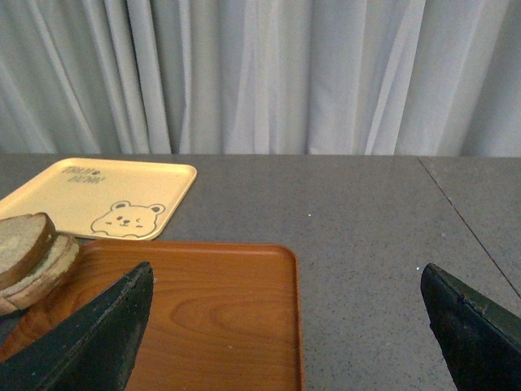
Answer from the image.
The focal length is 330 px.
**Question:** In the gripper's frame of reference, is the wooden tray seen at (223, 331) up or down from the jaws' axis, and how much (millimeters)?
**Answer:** down: 225 mm

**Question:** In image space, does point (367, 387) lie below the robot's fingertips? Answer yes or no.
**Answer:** yes

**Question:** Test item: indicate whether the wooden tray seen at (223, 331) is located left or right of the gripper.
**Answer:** left

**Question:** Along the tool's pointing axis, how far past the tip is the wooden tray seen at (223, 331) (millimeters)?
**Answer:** 151 mm

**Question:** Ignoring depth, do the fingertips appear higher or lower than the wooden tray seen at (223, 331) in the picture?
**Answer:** higher

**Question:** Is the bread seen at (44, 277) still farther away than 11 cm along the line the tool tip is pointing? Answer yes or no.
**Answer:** yes

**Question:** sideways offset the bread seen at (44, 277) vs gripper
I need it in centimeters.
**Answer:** left: 23.0 cm

